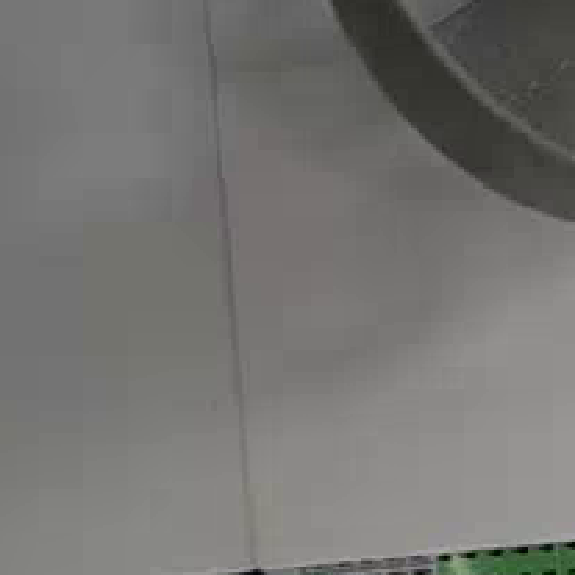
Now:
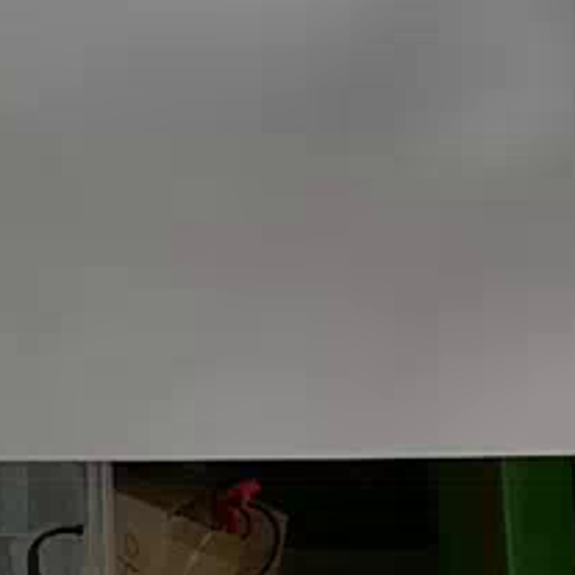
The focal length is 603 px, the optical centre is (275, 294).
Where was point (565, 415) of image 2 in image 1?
[152, 532]
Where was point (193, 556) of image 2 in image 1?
out of view
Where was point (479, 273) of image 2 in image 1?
[52, 362]
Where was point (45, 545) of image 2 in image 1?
out of view
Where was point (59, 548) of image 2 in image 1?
out of view
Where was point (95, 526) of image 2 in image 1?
out of view
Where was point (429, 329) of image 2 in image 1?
out of view
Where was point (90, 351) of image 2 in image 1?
out of view
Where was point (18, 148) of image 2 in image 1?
out of view
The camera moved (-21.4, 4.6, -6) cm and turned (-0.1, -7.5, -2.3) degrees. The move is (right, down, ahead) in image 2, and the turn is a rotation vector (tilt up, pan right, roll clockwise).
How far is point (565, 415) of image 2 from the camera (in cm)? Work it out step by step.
Match in image 1: (152, 532)
Lens distortion: small
With the camera's turn undone = (152, 532) rotated by (0.1, 7.5, 2.3) degrees = (223, 523)
Disparity in x = 223 - 565 = -342 px
Pixels from centre = 223 - 275 = -52 px
Depth = (focal length * move right - pixels from centre * move ahead) / disparity = (603 * (-21.4) - (-52) * (-6)) / (-342) = (-12904.2 - 312) / (-342) = -13216.2 / (-342) = 38.6 cm
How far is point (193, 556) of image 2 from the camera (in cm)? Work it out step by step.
Match in image 1: out of view, so can't triangulate
Depth by eye: about 72.1 cm
